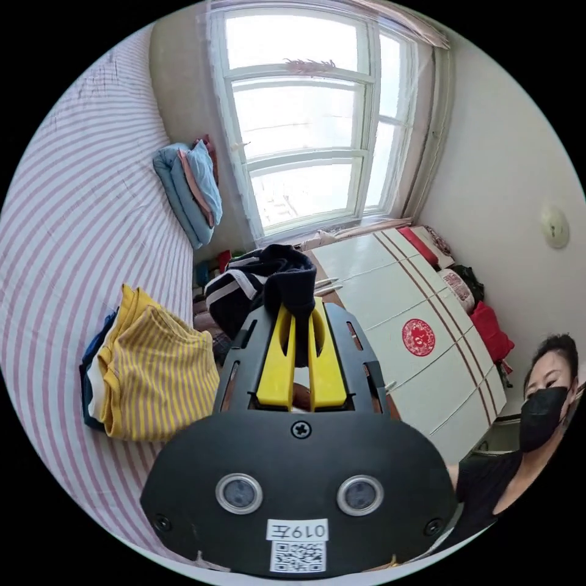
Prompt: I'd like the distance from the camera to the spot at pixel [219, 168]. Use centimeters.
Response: Approximately 111.1 cm.

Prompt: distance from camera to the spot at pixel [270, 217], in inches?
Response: Approximately 83.7 in.

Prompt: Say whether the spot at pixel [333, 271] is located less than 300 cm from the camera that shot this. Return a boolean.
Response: True

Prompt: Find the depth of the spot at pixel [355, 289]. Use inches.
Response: Approximately 61.5 in.

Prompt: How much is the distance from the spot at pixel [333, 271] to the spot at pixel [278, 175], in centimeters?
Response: Approximately 128.2 cm.

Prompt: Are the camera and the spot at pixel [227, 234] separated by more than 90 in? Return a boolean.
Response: False

